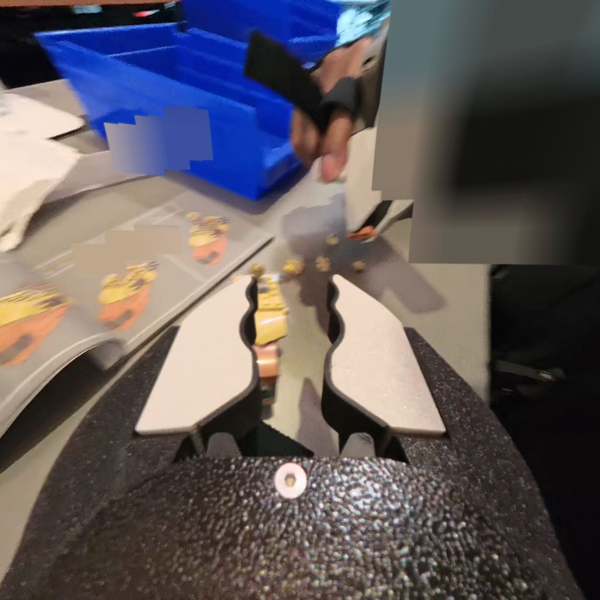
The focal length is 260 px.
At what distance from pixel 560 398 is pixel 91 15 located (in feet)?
7.581

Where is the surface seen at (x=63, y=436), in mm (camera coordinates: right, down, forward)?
(-144, 83, 156)

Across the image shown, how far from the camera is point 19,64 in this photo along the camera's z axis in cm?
135.3

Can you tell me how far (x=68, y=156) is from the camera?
30.0 cm

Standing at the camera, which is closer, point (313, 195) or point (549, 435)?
point (549, 435)

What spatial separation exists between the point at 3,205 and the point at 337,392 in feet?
1.102

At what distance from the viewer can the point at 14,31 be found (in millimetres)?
1185

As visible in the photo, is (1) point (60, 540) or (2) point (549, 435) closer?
(1) point (60, 540)

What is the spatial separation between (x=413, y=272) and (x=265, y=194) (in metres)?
0.208

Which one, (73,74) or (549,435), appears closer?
(549,435)

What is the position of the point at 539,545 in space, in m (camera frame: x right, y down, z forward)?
(0.041, 0.042, 0.046)

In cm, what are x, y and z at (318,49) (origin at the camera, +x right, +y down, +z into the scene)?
(3.8, -54.1, 57.2)

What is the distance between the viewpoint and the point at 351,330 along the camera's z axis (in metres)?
0.091

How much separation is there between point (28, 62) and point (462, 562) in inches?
93.72

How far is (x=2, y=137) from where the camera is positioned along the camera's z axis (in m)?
0.267

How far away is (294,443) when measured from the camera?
0.174 m

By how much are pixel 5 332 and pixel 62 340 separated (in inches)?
1.24

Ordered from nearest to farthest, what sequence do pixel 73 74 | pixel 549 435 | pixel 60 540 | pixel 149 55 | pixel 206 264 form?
pixel 60 540, pixel 549 435, pixel 206 264, pixel 73 74, pixel 149 55

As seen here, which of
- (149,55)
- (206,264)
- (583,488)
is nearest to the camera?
(583,488)

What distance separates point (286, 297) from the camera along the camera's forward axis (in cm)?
24.8

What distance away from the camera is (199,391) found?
6.9 centimetres

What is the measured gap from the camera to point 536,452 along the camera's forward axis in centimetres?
18.2

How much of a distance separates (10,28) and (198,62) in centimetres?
160.4
